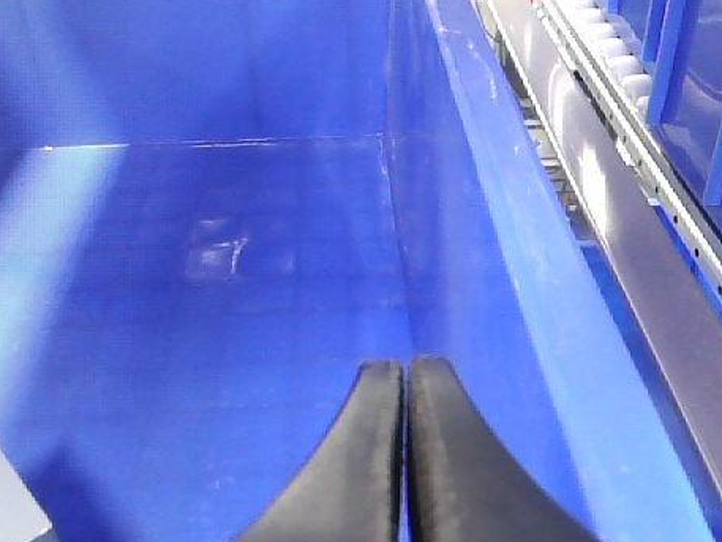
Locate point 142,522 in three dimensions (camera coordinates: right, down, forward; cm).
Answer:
(-8.4, 9.7, 31.8)

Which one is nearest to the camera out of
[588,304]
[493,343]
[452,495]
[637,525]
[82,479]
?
[452,495]

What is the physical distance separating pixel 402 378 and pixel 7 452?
0.291 meters

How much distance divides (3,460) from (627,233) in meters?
0.321

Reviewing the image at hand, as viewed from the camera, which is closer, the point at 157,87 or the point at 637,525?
the point at 637,525

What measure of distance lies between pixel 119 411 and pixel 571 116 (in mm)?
346

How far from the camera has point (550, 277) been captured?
0.563 ft

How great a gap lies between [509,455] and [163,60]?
474mm

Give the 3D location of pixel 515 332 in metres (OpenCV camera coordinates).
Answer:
(0.034, 0.013, 0.170)

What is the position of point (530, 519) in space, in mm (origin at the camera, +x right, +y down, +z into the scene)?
(16, 24, 76)

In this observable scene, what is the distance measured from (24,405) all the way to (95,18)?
0.252m

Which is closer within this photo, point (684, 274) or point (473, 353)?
point (473, 353)

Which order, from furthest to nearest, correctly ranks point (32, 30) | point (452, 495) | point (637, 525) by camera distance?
point (32, 30), point (637, 525), point (452, 495)

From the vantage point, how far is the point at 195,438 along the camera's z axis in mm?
349

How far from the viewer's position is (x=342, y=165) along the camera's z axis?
1.720 ft

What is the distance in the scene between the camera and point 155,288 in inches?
16.98

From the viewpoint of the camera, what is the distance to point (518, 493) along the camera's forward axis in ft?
0.263

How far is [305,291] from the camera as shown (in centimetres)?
42.5

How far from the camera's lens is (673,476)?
12.8cm

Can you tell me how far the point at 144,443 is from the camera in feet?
1.144

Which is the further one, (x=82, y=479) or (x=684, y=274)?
(x=684, y=274)

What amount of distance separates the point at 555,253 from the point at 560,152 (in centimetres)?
36.8

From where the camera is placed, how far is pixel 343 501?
0.080 m
